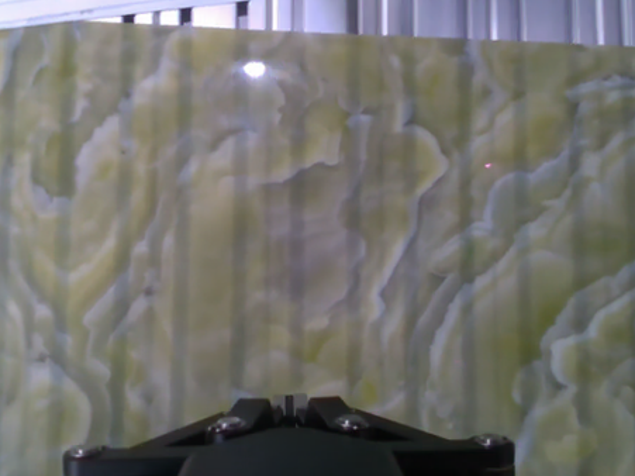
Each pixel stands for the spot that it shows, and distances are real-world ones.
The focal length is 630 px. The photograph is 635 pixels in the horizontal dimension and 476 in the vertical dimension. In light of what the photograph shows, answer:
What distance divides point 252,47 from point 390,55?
99 millimetres

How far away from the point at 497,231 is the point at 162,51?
269 mm

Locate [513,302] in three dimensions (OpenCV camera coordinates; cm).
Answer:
(13.7, 4.5, 45.1)

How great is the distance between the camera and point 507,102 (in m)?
0.462

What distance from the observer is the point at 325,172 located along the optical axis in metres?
0.447

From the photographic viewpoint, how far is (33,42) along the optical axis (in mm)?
438

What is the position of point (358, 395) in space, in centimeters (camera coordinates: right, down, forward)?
(2.8, 10.7, 43.7)

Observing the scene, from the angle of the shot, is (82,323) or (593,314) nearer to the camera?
(82,323)

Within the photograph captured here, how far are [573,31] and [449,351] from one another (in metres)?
0.251

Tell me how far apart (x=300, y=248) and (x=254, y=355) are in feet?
0.262

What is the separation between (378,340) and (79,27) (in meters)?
0.301

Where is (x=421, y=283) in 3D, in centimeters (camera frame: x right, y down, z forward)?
(7.3, 3.2, 44.6)

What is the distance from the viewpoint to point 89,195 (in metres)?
0.433

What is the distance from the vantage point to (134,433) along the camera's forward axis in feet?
1.392

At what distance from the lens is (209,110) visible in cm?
44.4

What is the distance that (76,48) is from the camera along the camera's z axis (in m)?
0.440

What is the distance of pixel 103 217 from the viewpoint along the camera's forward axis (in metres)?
0.433

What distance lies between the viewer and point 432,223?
1.477 ft

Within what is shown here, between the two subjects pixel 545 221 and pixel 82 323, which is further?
pixel 545 221

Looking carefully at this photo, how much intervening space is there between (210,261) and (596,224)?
0.275 m
